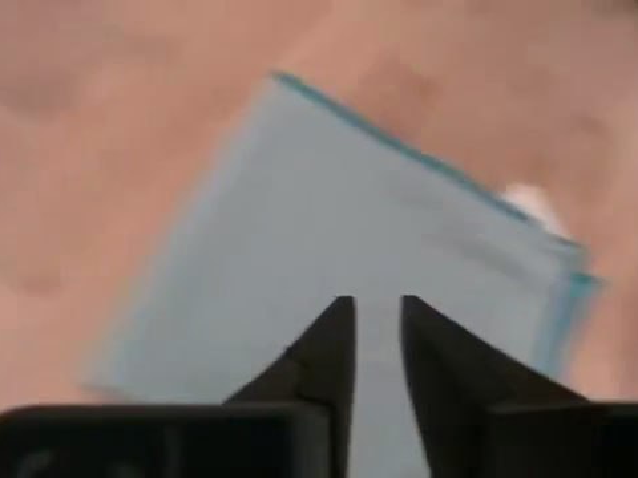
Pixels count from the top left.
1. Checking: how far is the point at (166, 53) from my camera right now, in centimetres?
24.4 centimeters
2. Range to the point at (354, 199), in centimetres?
24.2 centimeters
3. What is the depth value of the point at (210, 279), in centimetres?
20.6 centimeters
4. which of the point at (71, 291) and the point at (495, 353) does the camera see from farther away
the point at (71, 291)
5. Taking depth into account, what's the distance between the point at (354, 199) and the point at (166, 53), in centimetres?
13.3 centimeters
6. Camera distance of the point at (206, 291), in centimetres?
20.3 centimeters
